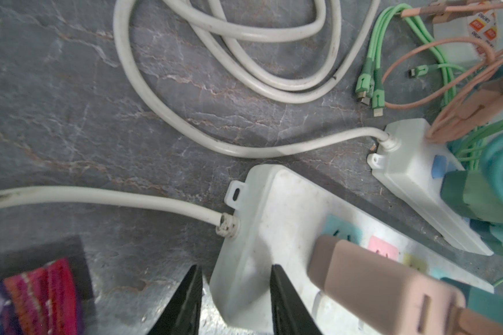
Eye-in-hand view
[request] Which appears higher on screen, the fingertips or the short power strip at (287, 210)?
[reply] The short power strip at (287, 210) is higher in the 2D image.
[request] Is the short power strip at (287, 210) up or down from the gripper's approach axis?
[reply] Shift up.
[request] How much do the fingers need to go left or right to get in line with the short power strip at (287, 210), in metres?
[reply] From here, 0.028 m to the right.
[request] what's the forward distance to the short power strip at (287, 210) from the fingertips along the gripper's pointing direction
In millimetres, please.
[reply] It's 19 mm.
